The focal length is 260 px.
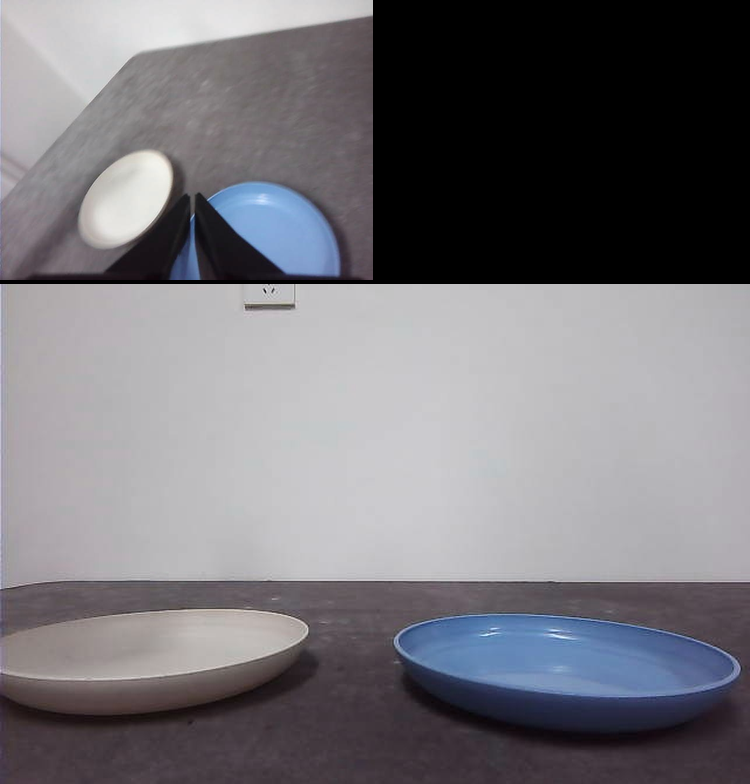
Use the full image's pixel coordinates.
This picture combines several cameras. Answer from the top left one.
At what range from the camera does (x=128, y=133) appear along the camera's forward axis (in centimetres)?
66.5

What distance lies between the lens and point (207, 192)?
44.7 cm

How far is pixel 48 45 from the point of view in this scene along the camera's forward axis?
1108 mm

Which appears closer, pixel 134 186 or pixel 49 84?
pixel 134 186

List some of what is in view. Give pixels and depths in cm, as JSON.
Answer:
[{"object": "white plate", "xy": [125, 199], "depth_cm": 51.3}, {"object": "blue plate", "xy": [274, 234], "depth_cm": 35.4}]

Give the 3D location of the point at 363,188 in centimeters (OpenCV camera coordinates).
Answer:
(22.7, 6.5, 34.7)

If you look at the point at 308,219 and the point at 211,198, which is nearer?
the point at 308,219

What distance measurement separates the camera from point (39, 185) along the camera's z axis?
676mm

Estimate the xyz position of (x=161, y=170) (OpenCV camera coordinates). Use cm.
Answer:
(-5.7, 6.1, 50.4)

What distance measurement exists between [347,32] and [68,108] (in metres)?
1.18

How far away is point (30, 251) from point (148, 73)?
563mm

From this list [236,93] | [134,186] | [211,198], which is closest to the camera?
[211,198]

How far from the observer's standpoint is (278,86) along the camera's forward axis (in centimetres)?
54.3

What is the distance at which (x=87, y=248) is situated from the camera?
48.3cm

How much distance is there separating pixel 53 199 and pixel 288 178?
523mm

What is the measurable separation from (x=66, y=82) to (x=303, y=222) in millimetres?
1229

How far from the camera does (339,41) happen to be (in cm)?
55.0

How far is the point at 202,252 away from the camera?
0.10 m
